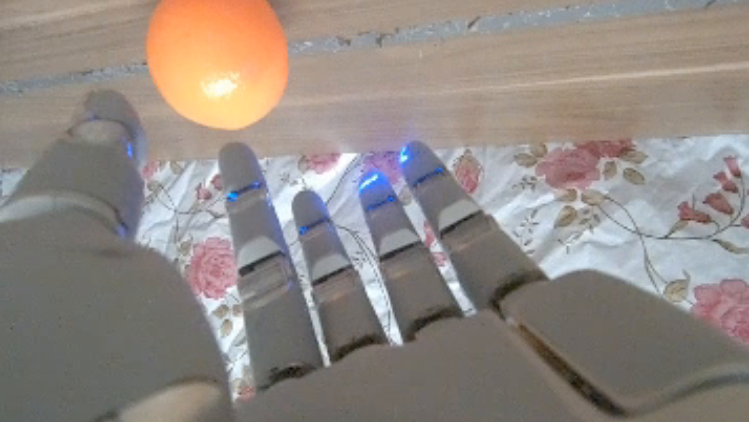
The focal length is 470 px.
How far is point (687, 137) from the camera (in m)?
0.467
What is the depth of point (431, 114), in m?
0.442
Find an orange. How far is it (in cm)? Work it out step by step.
Position in the image: (217, 49)
Endpoints: (147, 51), (286, 51)
Size in the image = 286 - 147 = 139 px
True size ≈ 7.0 cm
Distance = focal length · true size / size in the image = 470 · 7.0 / 139 = 23.7 cm
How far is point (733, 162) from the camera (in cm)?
45.5
